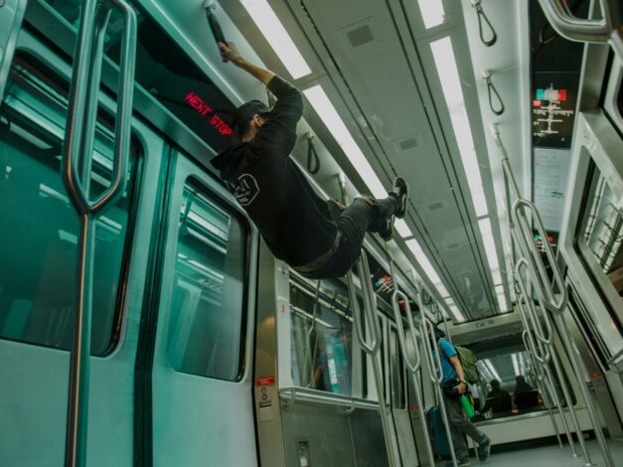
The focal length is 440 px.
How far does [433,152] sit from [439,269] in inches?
120

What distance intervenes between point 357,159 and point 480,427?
6687 millimetres

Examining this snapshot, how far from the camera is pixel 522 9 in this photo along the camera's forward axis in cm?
261

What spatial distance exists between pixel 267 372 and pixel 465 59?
253 centimetres

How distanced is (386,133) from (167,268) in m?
2.04

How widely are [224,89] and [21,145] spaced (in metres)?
1.23

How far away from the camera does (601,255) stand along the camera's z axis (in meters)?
4.11

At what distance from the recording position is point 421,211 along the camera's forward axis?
477cm

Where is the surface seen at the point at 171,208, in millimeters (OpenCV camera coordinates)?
(-841, -148, 2646)

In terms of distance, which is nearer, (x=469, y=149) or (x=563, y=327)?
(x=563, y=327)

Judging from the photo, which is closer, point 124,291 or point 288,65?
point 124,291

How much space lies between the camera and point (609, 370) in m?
6.07

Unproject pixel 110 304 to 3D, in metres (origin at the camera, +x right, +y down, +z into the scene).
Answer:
(-1.01, 0.36, 2.21)

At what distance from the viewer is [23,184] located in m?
1.85

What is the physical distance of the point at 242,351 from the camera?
124 inches

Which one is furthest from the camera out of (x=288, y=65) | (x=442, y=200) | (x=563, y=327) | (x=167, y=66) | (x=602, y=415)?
(x=602, y=415)

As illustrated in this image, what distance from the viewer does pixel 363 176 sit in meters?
4.11

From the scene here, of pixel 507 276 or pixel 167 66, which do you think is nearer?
pixel 167 66

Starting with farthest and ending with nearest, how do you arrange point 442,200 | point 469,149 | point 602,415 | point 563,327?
point 602,415, point 442,200, point 469,149, point 563,327

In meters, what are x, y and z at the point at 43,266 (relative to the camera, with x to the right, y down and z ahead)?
(-1.13, 0.14, 1.86)

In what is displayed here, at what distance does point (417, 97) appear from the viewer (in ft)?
10.5

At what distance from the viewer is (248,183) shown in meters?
2.14

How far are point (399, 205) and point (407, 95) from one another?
2.69ft
